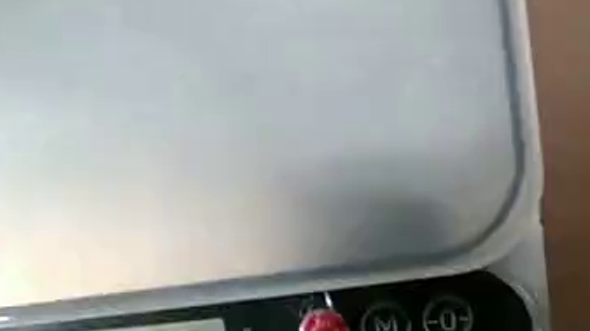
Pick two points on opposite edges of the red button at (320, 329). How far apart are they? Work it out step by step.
Physical size ~ 1.1 cm
Edge pixels: (300, 329), (347, 329)
Apparent size = 347 - 300 = 47 px
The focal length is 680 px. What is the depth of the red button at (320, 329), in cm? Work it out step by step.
Depth = focal length * physical size / apparent size = 680 * 1.1 / 47 = 15.9 cm
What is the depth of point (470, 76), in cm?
13.8
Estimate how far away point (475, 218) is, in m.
0.141
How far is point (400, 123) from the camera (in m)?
0.139
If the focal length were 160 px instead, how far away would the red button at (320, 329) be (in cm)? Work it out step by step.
Depth = focal length * physical size / apparent size = 160 * 1.1 / 47 = 3.7 cm
